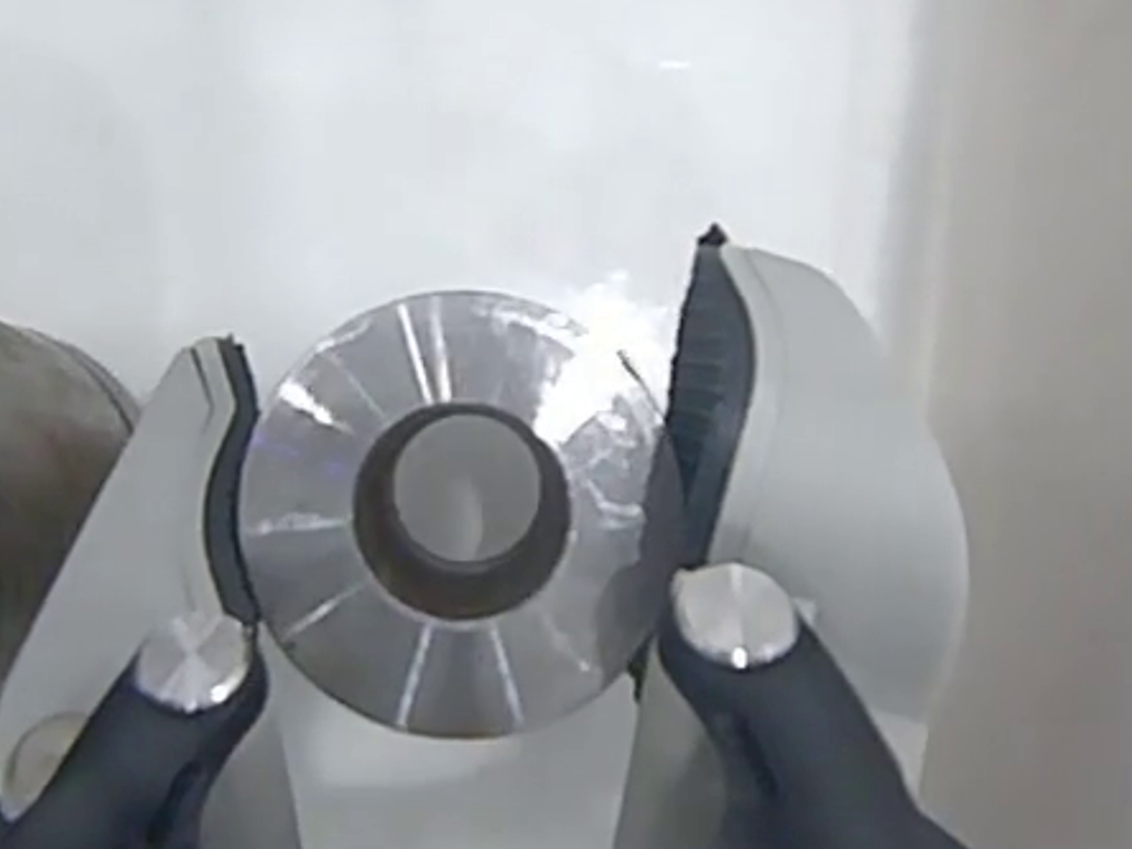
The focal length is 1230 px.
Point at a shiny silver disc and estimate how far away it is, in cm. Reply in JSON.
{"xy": [462, 506], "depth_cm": 10.9}
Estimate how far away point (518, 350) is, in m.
0.11
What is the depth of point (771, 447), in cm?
10.0
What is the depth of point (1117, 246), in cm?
11.7
